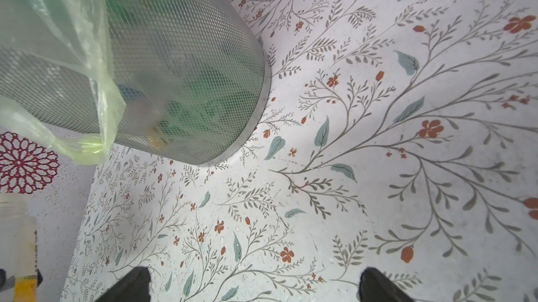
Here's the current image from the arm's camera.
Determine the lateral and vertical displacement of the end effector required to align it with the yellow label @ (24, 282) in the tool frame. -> Left: 25.2 cm; down: 13.7 cm.
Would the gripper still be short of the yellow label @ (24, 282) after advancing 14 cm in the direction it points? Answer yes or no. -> No.
